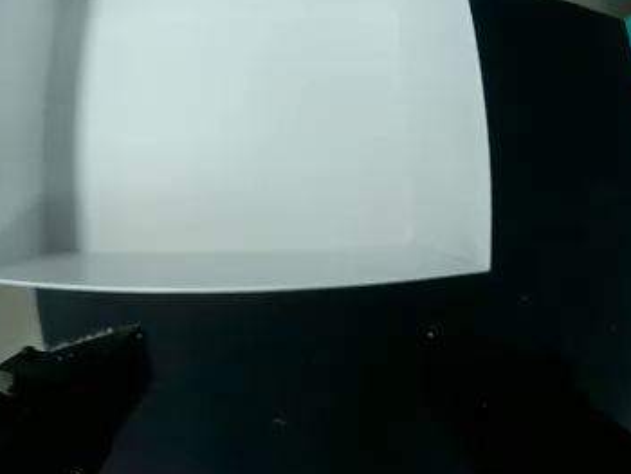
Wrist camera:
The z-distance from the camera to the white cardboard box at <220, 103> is 12.8 in.
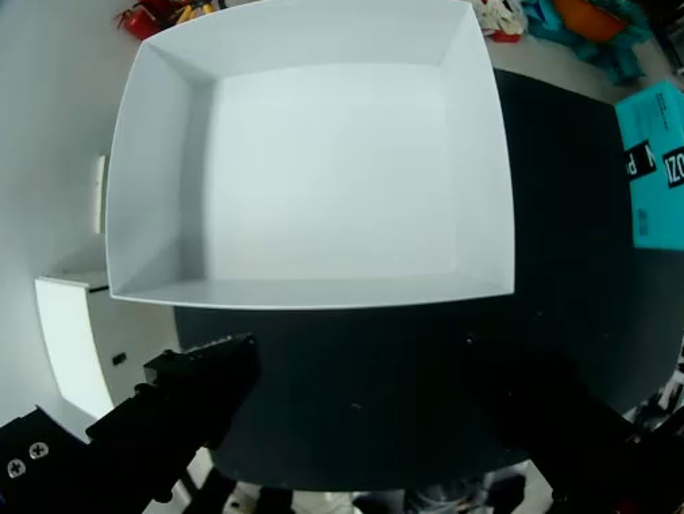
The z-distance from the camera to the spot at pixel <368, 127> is 13.0 in.
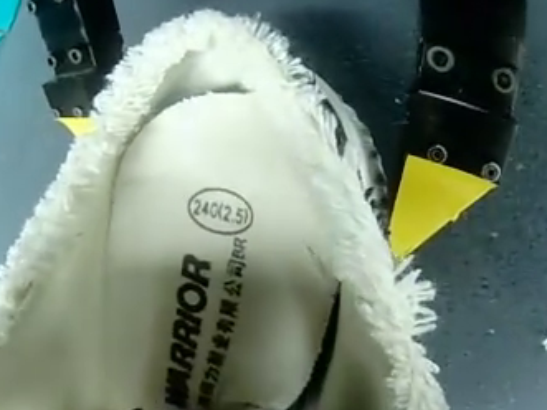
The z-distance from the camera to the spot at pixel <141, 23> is 5.4 in.
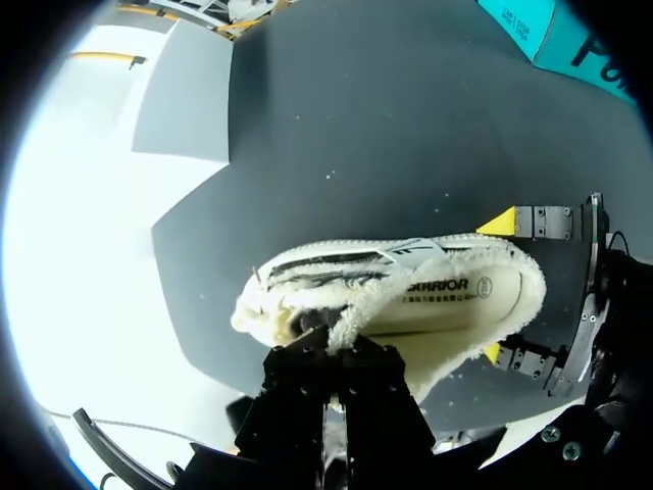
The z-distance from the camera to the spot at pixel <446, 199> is 6.1 in.
